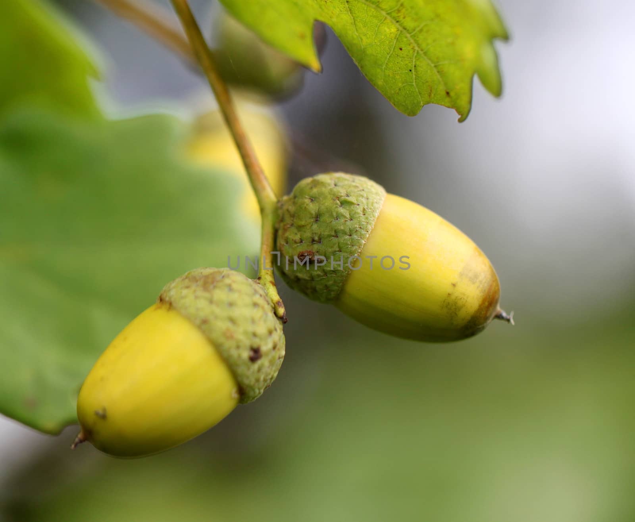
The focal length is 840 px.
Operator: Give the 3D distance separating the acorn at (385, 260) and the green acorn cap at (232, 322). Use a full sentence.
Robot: In the real scene, the acorn at (385, 260) and the green acorn cap at (232, 322) are separated by 1.9 cm, point to point.
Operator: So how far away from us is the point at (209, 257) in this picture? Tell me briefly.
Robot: The point at (209, 257) sits 11.6 cm from the camera.
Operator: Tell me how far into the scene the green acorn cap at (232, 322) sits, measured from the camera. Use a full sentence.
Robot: The range from the camera to the green acorn cap at (232, 322) is 8.4 cm.
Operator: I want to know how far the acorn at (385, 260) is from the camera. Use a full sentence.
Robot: The z-distance from the camera to the acorn at (385, 260) is 9.2 cm.
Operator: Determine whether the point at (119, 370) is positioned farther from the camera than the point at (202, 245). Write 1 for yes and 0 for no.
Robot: 0
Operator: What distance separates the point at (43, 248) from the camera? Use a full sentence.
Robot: From the lens, the point at (43, 248) is about 11.4 cm away.
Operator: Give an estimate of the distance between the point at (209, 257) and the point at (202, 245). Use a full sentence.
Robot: The straight-line distance between the point at (209, 257) and the point at (202, 245) is 0.2 cm.
